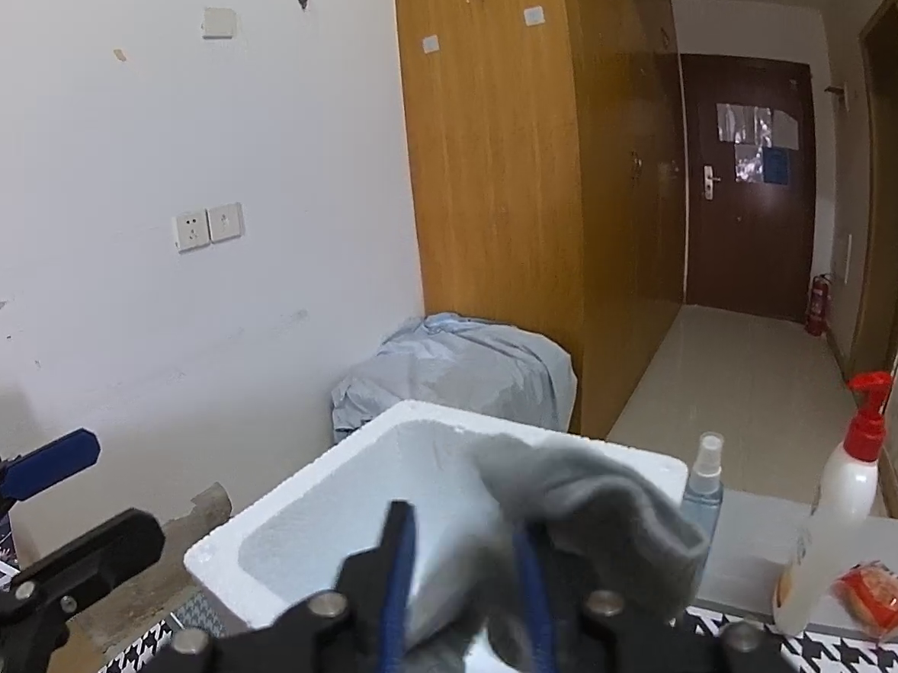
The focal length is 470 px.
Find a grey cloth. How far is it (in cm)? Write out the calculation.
Location: (508, 373)
Endpoints: (342, 379), (572, 368)
Apparent span = √((572 − 342)² + (379 − 368)²) = 230 px
Actual span ≈ 67.9 cm
Depth = focal length × actual span ÷ apparent span = 470 × 67.9 ÷ 230 = 138.8 cm
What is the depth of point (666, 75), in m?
2.208
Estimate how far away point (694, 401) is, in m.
2.053
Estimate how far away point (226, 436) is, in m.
1.068
